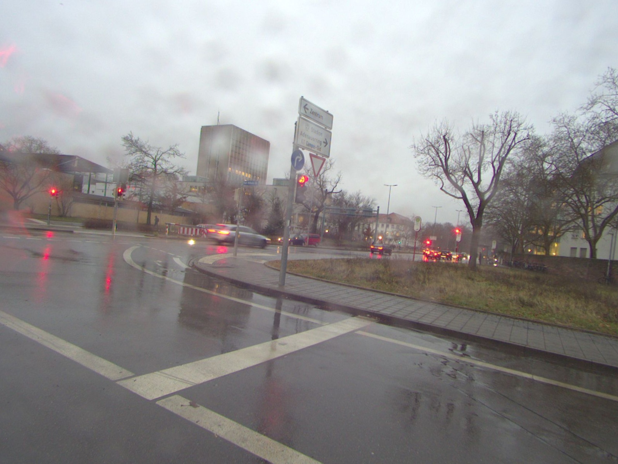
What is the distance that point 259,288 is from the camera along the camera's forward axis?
10.5 meters

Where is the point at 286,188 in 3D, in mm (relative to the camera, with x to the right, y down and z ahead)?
(-661, -1223, 11260)

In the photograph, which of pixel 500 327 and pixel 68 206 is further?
pixel 68 206

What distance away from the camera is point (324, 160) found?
38.9 feet

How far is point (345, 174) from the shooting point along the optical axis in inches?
442

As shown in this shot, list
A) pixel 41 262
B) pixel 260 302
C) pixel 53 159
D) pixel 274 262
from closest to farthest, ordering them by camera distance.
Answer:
1. pixel 260 302
2. pixel 41 262
3. pixel 274 262
4. pixel 53 159

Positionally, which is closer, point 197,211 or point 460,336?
point 460,336

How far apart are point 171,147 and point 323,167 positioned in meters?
48.0

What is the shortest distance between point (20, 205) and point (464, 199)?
51.7 metres

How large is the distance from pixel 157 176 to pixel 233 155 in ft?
145

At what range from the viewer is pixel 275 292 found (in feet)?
33.4

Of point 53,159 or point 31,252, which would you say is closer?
point 31,252

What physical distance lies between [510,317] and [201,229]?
2573 centimetres

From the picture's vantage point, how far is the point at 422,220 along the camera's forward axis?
30946 millimetres

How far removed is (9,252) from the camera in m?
11.0

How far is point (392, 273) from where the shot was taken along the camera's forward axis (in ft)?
45.8

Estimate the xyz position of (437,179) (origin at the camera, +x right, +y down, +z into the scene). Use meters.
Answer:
(8.59, -3.38, 25.92)

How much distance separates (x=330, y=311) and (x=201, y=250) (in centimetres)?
2451

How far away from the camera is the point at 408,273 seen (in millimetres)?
14869

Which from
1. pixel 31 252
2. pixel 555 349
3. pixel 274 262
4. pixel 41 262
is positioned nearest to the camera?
pixel 555 349

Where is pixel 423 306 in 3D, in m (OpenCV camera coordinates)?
(3.03, 1.89, 10.12)

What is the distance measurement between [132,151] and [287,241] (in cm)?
2515

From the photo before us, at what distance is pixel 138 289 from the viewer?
328 inches
